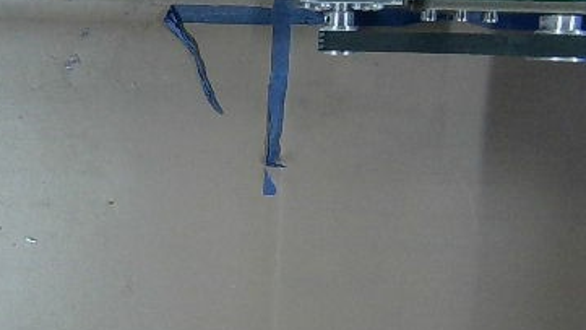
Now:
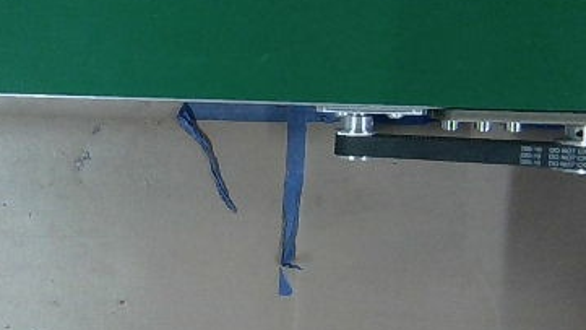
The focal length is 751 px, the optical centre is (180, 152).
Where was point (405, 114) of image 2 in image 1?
[385, 5]
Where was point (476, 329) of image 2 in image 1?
[454, 225]
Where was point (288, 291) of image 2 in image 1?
[272, 191]
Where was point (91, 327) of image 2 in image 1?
[82, 227]
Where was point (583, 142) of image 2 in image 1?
[557, 30]
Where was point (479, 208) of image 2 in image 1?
[458, 108]
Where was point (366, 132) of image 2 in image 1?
[348, 27]
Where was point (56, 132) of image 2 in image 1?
[45, 35]
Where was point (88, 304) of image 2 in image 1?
[78, 205]
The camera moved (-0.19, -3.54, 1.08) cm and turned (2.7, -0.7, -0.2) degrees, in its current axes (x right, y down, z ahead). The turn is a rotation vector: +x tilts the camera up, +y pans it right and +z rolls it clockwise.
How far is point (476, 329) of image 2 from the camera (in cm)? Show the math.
Same point in image 1: (454, 225)
Lens distortion: small
Without the rotation = (454, 225) rotated by (-2.7, 0.7, 0.2) degrees = (466, 262)
Parallax in y = 262 - 329 = -67 px
Pixels from centre = 262 - 152 = 110 px
Depth = (focal length * move down - pixels from centre * move ahead) / parallax = (751 * (-3.54) - 110 * 1.08) / (-67) = (-2658.54 - 118.8) / (-67) = -2777.34 / (-67) = 41.5 cm
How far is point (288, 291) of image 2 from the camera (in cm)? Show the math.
Same point in image 1: (272, 191)
Lens distortion: small
Without the rotation = (272, 191) rotated by (-2.7, 0.7, 0.2) degrees = (281, 227)
Parallax in y = 227 - 291 = -64 px
Pixels from centre = 227 - 152 = 75 px
Depth = (focal length * move down - pixels from centre * move ahead) / parallax = (751 * (-3.54) - 75 * 1.08) / (-64) = (-2658.54 - 81) / (-64) = -2739.54 / (-64) = 42.8 cm
